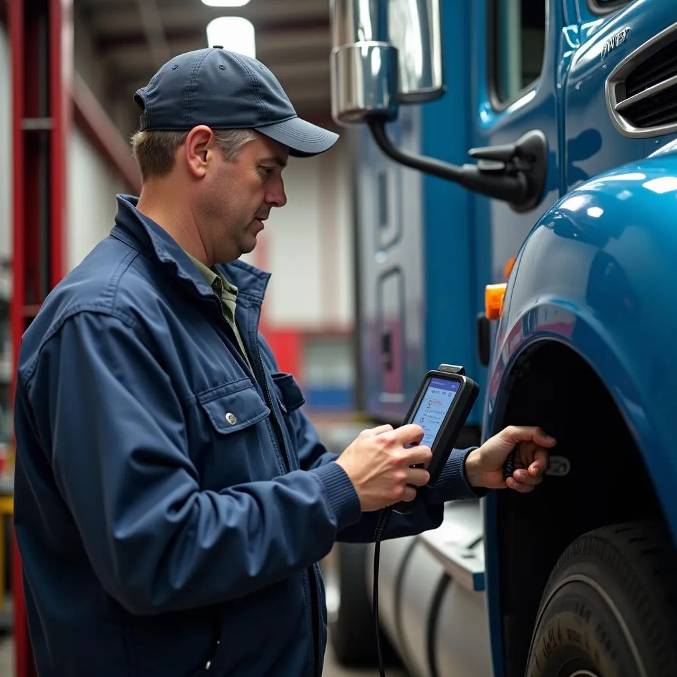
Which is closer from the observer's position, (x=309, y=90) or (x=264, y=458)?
(x=264, y=458)

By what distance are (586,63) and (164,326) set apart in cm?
81

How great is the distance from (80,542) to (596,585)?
26.4 inches

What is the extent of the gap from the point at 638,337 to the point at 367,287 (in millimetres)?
2534

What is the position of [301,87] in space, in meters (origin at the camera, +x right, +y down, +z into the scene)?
(-0.48, -3.20, 11.84)

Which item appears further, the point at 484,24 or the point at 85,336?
the point at 484,24

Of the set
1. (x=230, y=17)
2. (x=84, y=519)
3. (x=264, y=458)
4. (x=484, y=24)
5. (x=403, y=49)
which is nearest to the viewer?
(x=84, y=519)

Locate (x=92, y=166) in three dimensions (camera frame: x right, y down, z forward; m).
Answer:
(-2.34, -1.63, 8.84)

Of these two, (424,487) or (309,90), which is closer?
(424,487)

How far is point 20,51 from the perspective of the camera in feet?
11.3

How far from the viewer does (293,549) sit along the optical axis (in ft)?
3.80

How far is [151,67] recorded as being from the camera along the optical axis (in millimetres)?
11301

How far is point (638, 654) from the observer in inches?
39.6

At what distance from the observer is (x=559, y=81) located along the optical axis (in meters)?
1.61

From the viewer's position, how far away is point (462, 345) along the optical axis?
8.31ft

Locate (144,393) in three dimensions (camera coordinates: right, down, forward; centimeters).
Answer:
(-24, 7, 117)

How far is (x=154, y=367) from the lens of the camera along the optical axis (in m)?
1.18

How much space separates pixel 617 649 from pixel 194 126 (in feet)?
2.92

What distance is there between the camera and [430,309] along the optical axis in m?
2.54

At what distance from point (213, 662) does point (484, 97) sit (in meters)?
1.44

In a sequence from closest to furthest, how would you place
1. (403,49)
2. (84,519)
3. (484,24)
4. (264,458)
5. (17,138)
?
(84,519) < (264,458) < (403,49) < (484,24) < (17,138)

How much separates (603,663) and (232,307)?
78 centimetres

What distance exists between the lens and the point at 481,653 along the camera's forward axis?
6.29 feet
